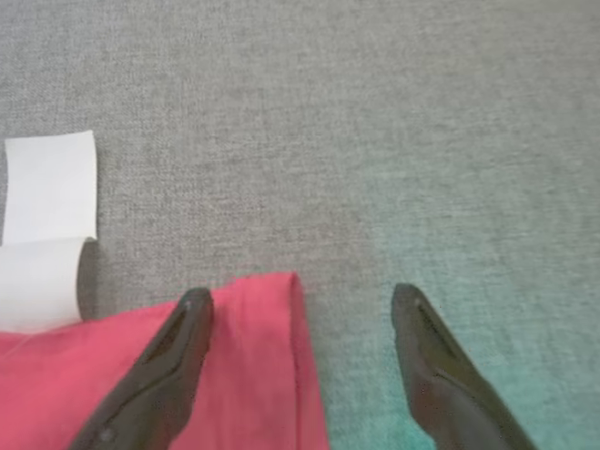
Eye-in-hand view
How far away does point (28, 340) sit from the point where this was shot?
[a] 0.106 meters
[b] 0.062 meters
a
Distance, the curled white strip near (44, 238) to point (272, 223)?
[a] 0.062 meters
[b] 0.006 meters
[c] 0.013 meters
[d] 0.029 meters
a
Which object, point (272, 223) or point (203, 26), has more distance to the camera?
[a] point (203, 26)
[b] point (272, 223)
a
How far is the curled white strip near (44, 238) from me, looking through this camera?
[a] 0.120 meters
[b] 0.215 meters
a
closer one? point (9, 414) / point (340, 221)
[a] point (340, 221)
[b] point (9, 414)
b
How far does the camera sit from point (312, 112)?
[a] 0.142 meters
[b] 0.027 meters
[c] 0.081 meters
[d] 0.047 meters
a
